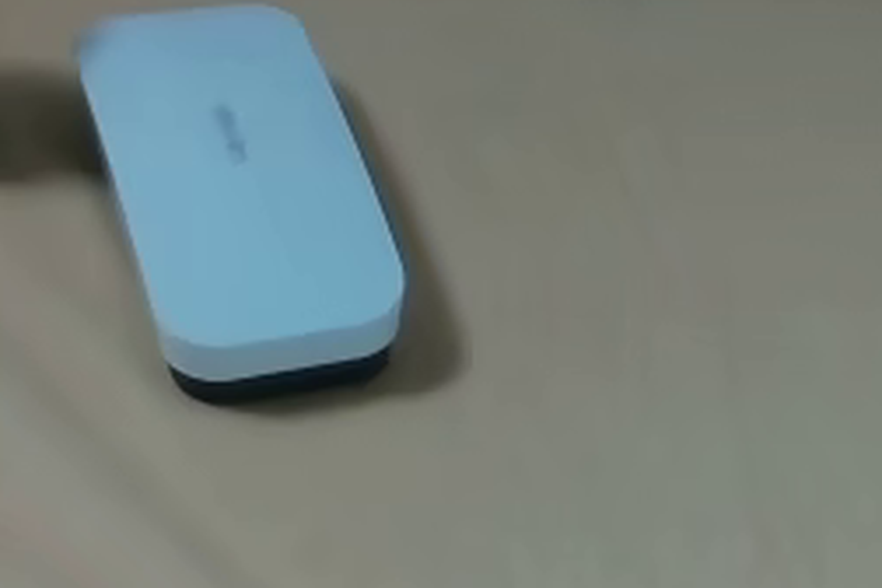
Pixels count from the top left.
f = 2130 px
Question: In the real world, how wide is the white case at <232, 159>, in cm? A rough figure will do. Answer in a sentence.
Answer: The breadth of the white case at <232, 159> is about 6 centimeters.

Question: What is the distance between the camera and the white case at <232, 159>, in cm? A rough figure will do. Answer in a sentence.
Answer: From the viewpoint of this photo, the white case at <232, 159> is 54 centimeters away.

